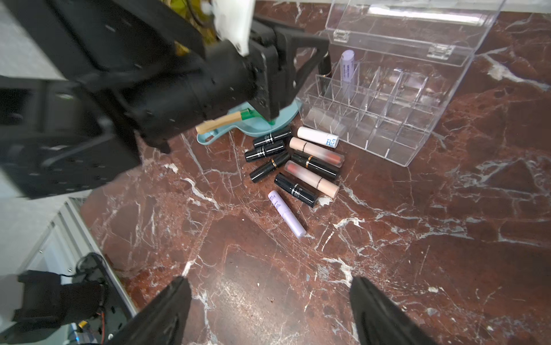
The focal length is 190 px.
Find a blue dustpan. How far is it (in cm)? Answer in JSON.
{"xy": [255, 127], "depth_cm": 38.9}
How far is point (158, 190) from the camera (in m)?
0.439
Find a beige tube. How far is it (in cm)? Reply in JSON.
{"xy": [314, 180], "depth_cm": 30.1}
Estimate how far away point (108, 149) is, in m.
0.146
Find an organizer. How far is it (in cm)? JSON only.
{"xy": [414, 42], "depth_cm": 23.0}
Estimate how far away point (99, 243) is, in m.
0.453
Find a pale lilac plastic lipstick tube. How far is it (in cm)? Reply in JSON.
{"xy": [282, 207], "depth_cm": 30.8}
